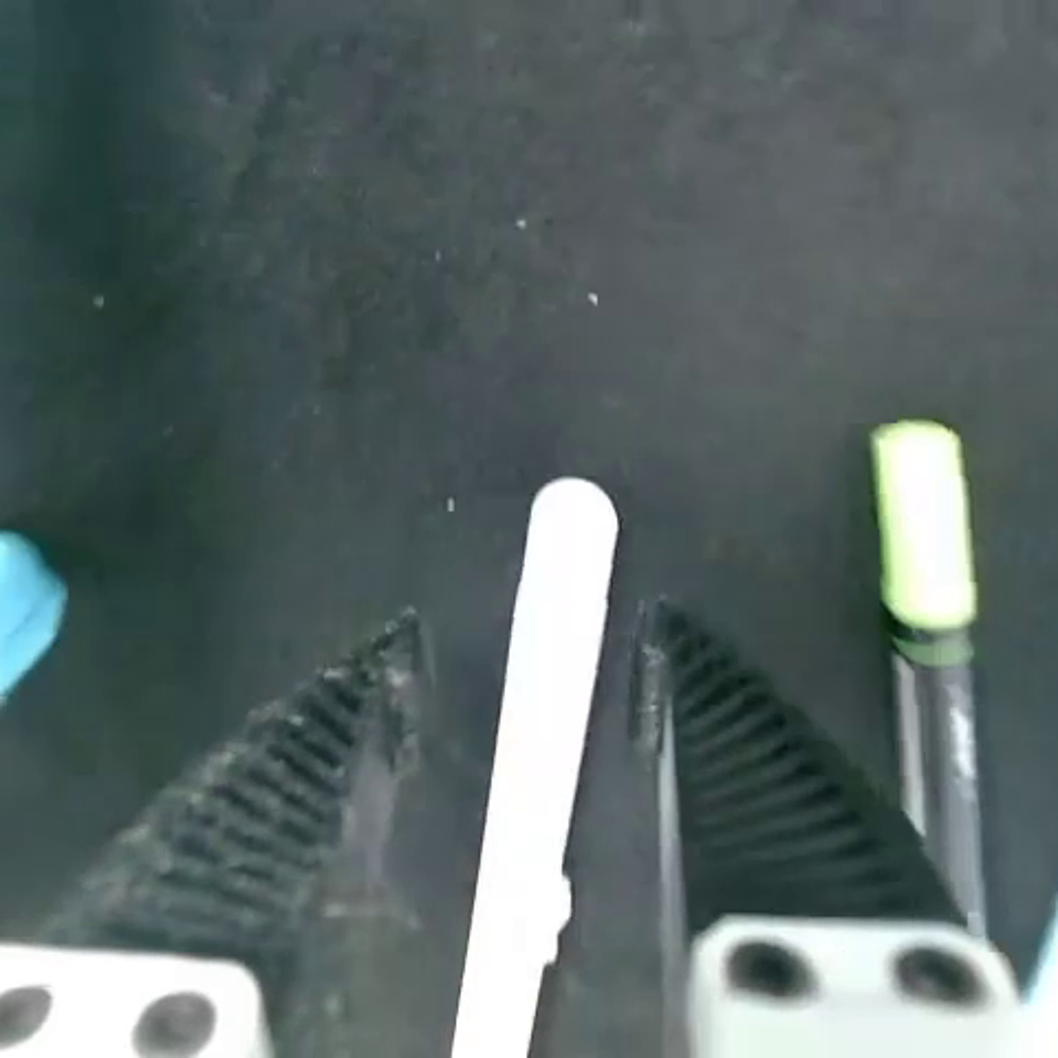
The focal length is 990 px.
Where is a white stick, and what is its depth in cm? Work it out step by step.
Position in the image: (558, 618)
Opposite edges: (494, 765), (575, 776)
Span in pixels = sqrt((575 - 494)**2 + (776 - 765)**2) = 82 px
Actual span ~ 1.3 cm
Depth = focal length * actual span / span in pixels = 990 * 1.3 / 82 = 15.7 cm
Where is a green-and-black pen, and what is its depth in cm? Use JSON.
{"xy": [920, 494], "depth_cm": 13.8}
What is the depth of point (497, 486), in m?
0.142
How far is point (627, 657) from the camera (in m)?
0.150
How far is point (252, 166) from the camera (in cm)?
13.0
